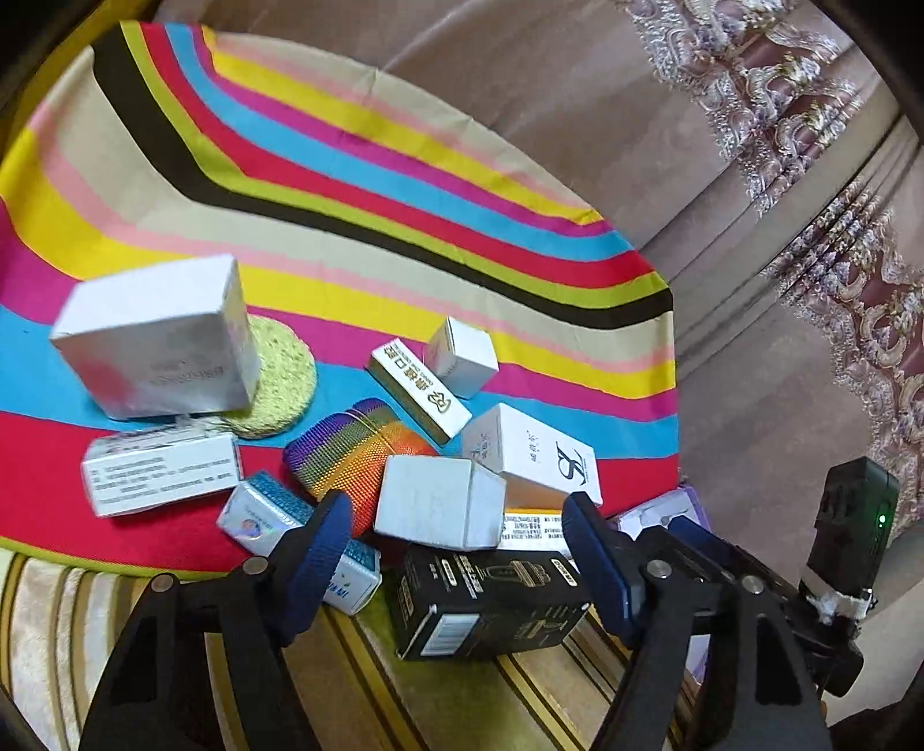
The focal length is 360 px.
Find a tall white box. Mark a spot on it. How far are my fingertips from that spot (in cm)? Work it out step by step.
Where the fingertips would meet: at (455, 491), depth ≈ 13.1 cm
Tall white box: at (460, 356), depth ≈ 24.6 cm
Ahead = object depth - fingertip depth = 24.6 - 13.1 = 11.5 cm
Right of the fingertips ≈ 0.3 cm
Down from the fingertips ≈ -6.4 cm
Straight-line distance = √(ahead² + right² + down²) = √(11.5² + 0.3² + (-6.4)²) = 13.2 cm
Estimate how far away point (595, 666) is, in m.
0.143
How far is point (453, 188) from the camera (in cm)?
51.4
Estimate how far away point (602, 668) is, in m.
0.143
